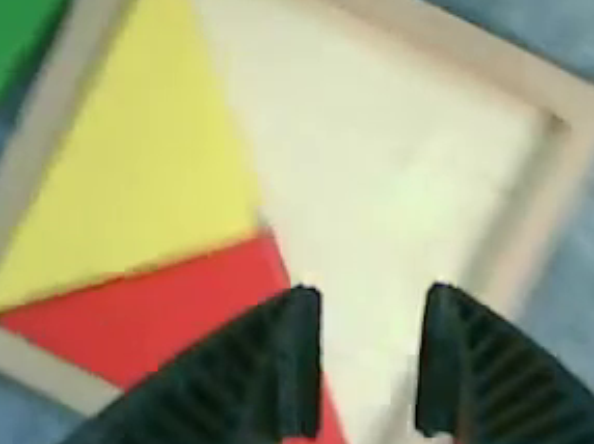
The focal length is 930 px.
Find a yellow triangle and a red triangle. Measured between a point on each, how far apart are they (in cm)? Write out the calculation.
Yellow triangle: pixel (146, 185), depth ≈ 21.5 cm
Red triangle: pixel (119, 326), depth ≈ 21.6 cm
Difference across the image ≈ 3.3 cm
Depth difference = 21.6 - 21.5 = 0.1 cm
Straight-line distance = √(difference across the image² + depth difference²) = √(3.3² + 0.1²) = 3.3 cm
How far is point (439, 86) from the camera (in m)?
0.22
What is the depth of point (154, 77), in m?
0.21
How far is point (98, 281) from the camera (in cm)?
21.7
